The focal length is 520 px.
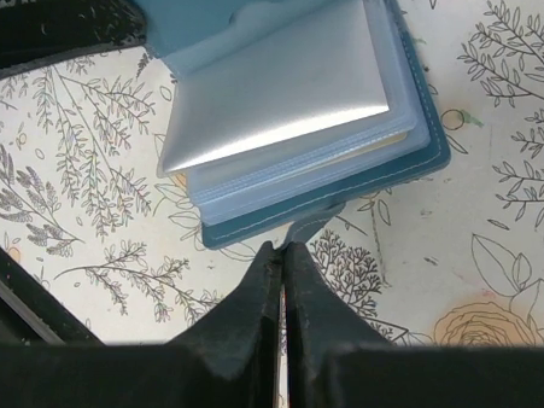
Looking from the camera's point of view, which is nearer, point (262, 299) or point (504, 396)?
point (504, 396)

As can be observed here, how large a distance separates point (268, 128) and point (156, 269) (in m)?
0.107

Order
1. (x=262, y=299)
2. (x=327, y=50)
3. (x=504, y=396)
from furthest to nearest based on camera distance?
1. (x=327, y=50)
2. (x=262, y=299)
3. (x=504, y=396)

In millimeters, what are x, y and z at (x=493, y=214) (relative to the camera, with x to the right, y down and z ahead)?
(82, 4, 190)

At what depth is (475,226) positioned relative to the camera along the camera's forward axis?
0.193 m

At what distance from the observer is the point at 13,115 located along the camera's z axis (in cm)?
30.0

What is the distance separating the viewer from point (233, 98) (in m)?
0.208

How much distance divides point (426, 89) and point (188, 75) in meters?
0.102

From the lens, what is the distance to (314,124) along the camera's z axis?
179 millimetres

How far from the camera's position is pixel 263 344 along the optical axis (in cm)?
7.8

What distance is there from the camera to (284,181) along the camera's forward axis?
0.193 metres

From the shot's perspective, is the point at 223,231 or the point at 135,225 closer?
the point at 223,231

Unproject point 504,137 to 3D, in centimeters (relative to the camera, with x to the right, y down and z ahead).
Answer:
(8.5, -2.5, 18.7)

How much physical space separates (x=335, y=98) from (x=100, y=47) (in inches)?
3.74

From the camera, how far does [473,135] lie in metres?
0.192

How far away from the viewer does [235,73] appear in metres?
0.214

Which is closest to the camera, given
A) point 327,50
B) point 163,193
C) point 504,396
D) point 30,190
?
point 504,396

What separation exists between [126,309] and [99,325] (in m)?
0.020

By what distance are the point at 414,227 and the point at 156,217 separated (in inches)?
4.90

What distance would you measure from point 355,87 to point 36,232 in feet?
0.667

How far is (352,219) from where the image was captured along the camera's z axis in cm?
21.3

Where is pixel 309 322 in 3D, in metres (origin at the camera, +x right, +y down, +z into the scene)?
(0.006, 0.020, 0.088)

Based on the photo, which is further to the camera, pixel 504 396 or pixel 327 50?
pixel 327 50
